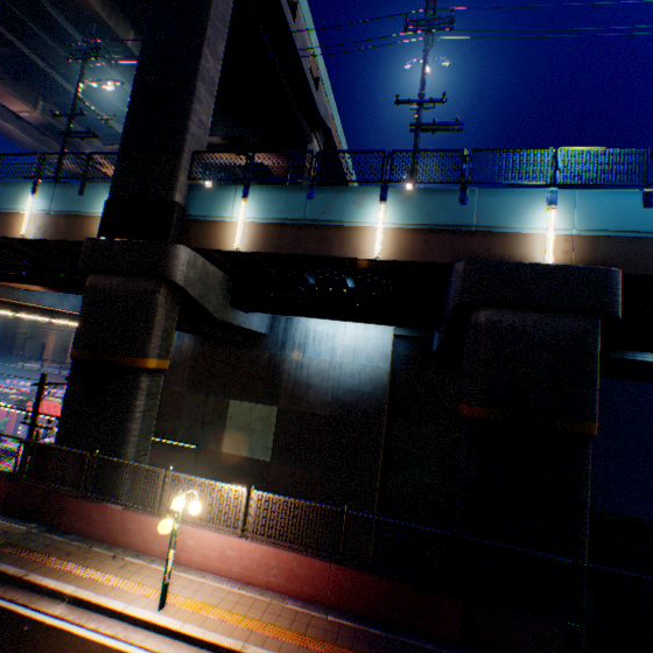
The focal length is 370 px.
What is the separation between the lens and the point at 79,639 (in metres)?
7.46

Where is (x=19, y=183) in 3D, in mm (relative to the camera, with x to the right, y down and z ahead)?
(-13541, -6323, 16160)

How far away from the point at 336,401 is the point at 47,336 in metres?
67.7

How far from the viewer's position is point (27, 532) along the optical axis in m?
10.6

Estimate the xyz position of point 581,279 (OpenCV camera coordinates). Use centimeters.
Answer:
(692, -131, 1014)

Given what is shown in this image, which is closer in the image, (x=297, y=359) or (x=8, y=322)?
(x=297, y=359)

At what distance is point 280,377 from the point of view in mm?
21708

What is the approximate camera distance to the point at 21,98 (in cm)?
2885

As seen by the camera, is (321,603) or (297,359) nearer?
(321,603)

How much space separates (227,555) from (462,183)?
42.0ft

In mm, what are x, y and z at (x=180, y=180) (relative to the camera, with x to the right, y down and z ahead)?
(-5479, -5494, 13729)

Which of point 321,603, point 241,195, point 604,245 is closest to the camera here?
point 321,603

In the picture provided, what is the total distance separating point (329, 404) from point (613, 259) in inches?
567

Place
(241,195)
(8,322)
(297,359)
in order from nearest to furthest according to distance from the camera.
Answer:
(241,195) → (297,359) → (8,322)

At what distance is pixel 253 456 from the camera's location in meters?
21.4

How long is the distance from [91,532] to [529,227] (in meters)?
15.6

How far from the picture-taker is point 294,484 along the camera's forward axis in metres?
20.7

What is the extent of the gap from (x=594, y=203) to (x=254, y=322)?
598 inches

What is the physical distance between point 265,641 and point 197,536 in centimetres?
320

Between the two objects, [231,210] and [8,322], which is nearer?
[231,210]

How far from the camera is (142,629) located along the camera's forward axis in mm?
7913

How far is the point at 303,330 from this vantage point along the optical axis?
21.7 metres

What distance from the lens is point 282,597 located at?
9.21m
